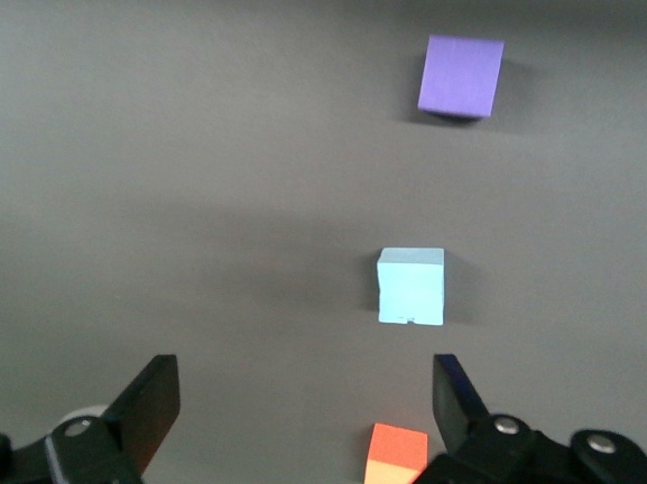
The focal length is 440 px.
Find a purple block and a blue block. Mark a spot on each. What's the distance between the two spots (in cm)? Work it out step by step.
Purple block: at (461, 72), depth ≈ 36.7 cm
Blue block: at (410, 273), depth ≈ 39.4 cm
Difference in the image plane ≈ 17.9 cm
Depth difference = 39.4 − 36.7 = 2.7 cm
Total distance = √(difference in the image plane² + depth difference²) = √(17.9² + 2.7²) = 18.1 cm
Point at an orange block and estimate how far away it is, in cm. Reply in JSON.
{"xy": [398, 449], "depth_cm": 46.7}
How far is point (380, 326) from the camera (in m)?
0.482
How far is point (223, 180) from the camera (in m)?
0.496
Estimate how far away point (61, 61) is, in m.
0.518
